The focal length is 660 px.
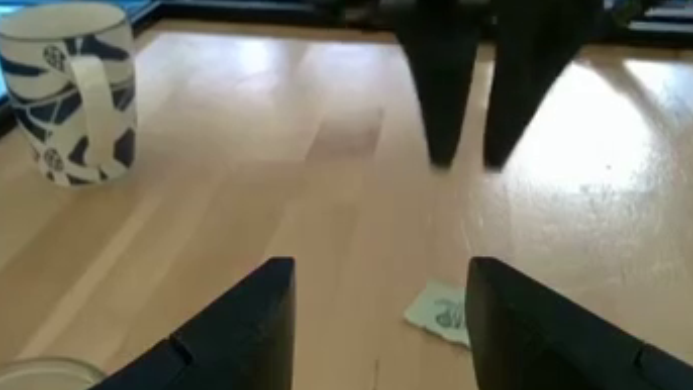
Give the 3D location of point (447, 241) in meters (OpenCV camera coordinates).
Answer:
(0.060, 0.027, 0.399)

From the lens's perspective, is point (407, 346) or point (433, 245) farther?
point (433, 245)

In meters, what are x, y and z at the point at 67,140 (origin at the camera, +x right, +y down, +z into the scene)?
(-0.182, -0.036, 0.412)

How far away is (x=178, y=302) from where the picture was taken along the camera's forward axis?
0.343m

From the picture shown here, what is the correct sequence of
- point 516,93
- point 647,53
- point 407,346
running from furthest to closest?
1. point 647,53
2. point 407,346
3. point 516,93

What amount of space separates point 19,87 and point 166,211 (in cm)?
12.0

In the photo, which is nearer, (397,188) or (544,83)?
(544,83)

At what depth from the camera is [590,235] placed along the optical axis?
40.8 cm

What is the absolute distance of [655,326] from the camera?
342mm

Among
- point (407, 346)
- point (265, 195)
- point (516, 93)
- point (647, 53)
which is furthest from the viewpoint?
point (647, 53)

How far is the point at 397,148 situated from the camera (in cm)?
49.9

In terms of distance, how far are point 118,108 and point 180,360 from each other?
377 millimetres

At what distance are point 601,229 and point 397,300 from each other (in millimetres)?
149

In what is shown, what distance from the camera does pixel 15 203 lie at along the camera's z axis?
0.419 metres

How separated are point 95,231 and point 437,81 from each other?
227 millimetres

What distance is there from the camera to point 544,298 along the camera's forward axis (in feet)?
0.298

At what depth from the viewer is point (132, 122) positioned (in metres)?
0.443

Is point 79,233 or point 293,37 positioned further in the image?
point 293,37

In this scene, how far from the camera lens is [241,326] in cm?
7.8

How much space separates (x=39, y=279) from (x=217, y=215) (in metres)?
0.112

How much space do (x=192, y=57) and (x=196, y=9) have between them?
0.137 m

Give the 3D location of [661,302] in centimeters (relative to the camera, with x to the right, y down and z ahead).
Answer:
(16.6, 5.6, 35.9)

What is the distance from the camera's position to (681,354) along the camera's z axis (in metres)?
0.326
